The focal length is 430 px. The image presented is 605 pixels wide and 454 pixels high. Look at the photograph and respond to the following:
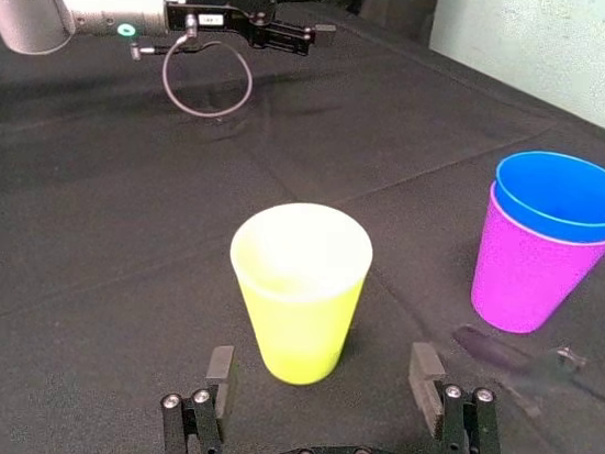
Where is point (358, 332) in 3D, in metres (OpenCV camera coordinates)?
(0.033, 0.063, 0.261)

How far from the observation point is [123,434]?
21.2 cm

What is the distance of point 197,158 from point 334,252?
0.23 m

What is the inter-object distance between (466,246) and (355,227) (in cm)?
14.8

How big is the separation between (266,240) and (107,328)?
123 mm

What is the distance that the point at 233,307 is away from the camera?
0.27 metres

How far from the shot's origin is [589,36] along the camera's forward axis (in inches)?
27.16

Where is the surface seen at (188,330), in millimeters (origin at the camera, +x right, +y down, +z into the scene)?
(-69, 62, 260)

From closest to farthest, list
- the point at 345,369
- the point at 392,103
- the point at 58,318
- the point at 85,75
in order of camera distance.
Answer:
the point at 345,369 → the point at 58,318 → the point at 392,103 → the point at 85,75

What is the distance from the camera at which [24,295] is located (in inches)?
10.93

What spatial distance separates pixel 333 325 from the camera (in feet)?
0.64

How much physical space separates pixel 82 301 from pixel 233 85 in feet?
1.14

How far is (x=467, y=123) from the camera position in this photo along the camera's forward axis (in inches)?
18.22

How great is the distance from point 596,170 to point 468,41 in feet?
2.58

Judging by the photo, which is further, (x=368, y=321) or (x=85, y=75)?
(x=85, y=75)

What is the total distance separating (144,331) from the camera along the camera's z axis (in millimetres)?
258

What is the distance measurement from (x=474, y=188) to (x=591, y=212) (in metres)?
0.14

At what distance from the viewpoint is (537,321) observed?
25.1 centimetres

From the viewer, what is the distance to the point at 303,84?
0.54 m

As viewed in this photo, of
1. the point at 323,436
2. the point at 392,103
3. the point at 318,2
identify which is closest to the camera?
the point at 323,436

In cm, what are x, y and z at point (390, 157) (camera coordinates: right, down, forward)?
(8.3, -6.6, 41.0)

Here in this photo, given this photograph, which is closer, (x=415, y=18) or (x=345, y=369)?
(x=345, y=369)

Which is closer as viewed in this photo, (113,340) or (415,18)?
(113,340)
